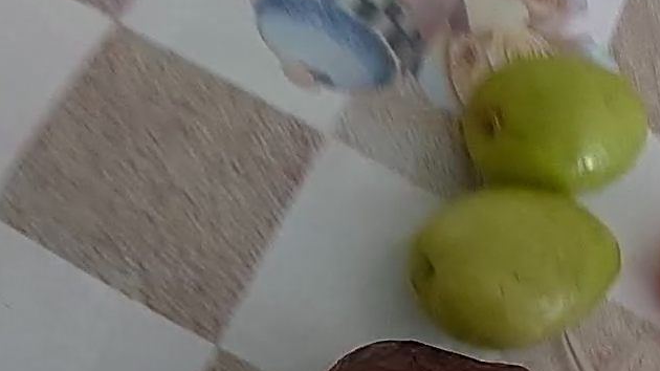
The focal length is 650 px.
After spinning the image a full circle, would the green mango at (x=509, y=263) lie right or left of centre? right
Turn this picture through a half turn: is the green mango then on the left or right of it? left
